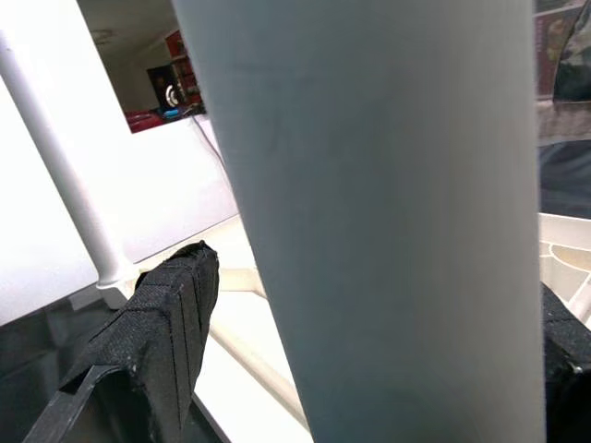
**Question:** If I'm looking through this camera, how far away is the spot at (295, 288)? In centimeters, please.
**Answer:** about 5.5 centimeters

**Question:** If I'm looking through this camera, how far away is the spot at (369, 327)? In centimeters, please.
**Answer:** about 5.3 centimeters

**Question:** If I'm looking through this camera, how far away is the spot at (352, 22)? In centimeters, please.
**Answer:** about 3.8 centimeters

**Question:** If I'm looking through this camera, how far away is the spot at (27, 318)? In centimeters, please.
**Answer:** about 49.7 centimeters

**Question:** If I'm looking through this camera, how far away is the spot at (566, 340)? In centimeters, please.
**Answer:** about 6.3 centimeters

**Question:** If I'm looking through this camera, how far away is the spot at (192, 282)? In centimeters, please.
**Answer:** about 8.3 centimeters

